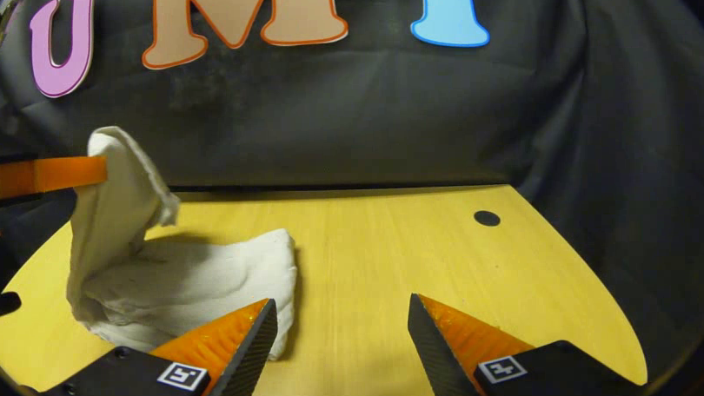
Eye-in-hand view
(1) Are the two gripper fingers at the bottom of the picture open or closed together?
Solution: They are open, with a gap between them.
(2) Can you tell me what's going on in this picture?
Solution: A pale piece of fabric on a yellow wooden table is being lifted by an orange gripper finger at the left, with a dark cloth backdrop and colourful letters behind.
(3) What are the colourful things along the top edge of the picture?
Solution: Cut-off decorative letters
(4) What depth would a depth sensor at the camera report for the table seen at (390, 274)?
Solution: 418 millimetres
